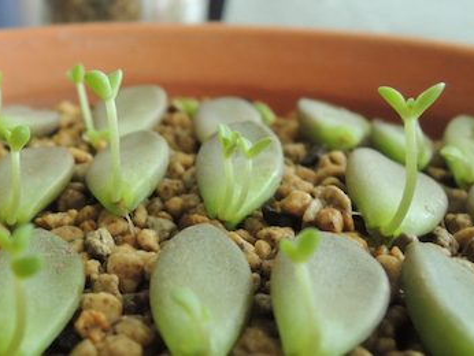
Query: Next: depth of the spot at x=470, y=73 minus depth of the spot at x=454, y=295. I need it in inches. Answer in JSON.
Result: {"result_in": 2.8}
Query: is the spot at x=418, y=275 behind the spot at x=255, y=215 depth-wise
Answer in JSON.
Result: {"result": false}
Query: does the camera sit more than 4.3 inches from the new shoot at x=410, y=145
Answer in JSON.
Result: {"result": true}
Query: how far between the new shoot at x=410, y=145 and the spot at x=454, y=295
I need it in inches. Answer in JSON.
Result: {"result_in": 1.0}
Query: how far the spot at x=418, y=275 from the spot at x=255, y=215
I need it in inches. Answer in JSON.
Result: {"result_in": 1.3}
